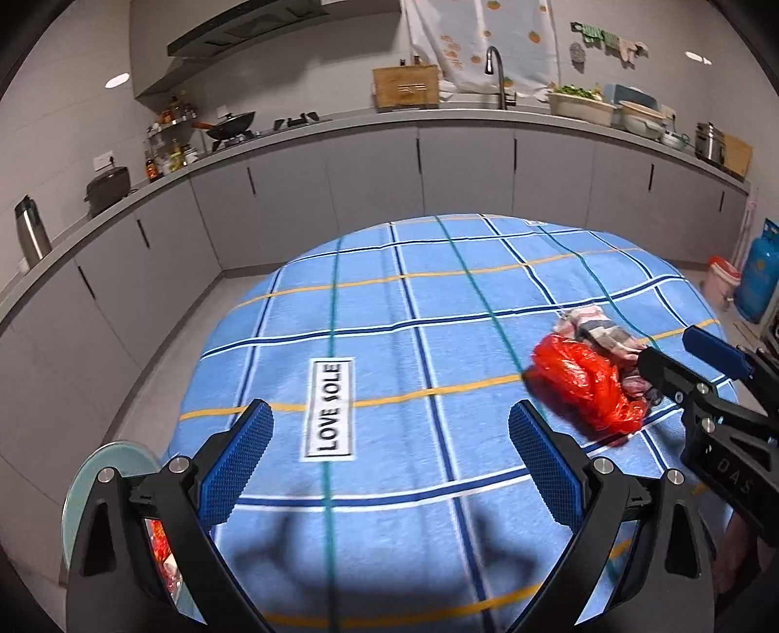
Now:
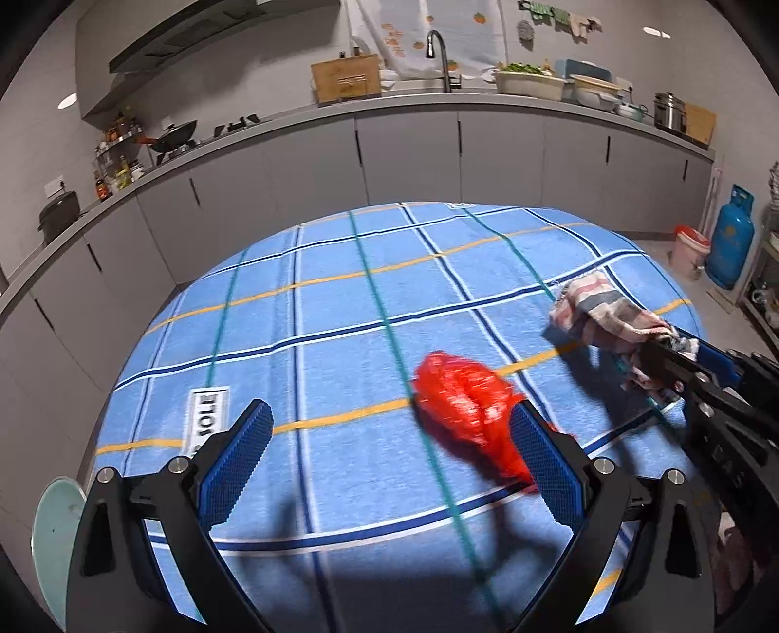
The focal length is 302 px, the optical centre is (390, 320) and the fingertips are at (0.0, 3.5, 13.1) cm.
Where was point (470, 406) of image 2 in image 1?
[582, 373]
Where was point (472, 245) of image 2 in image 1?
[551, 259]
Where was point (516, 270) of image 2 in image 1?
[587, 283]
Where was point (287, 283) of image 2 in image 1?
[396, 273]
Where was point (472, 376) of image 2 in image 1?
[582, 351]
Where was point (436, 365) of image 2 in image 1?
[555, 342]
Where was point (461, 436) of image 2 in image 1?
[568, 400]
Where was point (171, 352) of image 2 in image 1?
[278, 323]
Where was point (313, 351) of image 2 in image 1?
[432, 332]
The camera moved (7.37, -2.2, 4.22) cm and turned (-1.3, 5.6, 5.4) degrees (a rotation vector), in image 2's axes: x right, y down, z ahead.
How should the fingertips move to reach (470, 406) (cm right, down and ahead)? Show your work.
In image 1: (582, 373)
Lens distortion: too large to triangulate
Depth ≈ 14.1 cm
Right of the camera ≈ 4.0 cm
Down from the camera ≈ 4.3 cm
Offset = (right, down, depth) − fingertips = (4.0, 4.3, 14.1) − (0.0, 3.5, 13.1) = (4.0, 0.8, 1.0) cm
Would the fingertips close on that exact spot? maybe
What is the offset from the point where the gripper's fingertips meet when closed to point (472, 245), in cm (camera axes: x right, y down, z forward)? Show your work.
In image 1: (551, 259)
Lens distortion: too large to triangulate
Depth ≈ 31.1 cm
Right of the camera ≈ 8.9 cm
Down from the camera ≈ -8.1 cm
Offset = (right, down, depth) − fingertips = (8.9, -8.1, 31.1) − (0.0, 3.5, 13.1) = (8.9, -11.6, 18.0) cm
Would the fingertips close on that exact spot? no
